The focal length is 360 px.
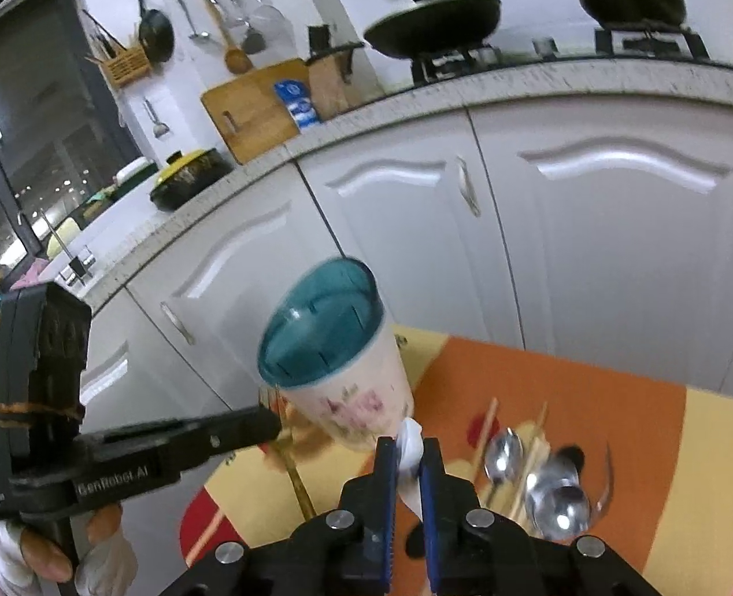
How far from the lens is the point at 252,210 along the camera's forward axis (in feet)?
2.456

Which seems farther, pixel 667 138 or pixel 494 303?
pixel 494 303

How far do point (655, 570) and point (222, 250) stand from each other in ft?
2.677

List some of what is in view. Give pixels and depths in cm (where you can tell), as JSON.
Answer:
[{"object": "slim golden stem", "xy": [295, 478]}, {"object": "steel fork", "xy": [609, 484], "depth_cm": 19.0}, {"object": "white ceramic soup spoon", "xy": [411, 471], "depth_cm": 10.7}]

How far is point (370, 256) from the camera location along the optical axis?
34.50 inches

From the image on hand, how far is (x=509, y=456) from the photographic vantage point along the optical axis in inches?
9.34

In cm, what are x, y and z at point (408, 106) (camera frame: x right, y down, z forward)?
(5.9, -30.9, 50.9)

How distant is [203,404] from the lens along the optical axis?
0.701 metres

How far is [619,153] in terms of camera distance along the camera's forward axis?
0.363 meters

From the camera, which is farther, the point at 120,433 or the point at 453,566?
the point at 120,433

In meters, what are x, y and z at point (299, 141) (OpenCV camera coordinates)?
(-0.148, -0.344, 0.717)

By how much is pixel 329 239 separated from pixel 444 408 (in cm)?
66.1

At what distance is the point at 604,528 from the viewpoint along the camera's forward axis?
0.547 ft

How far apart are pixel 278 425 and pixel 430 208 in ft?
1.822

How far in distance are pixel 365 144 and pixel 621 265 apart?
1.638ft

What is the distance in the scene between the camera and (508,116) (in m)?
0.442

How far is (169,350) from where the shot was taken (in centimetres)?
64.3

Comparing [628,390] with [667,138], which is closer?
[628,390]
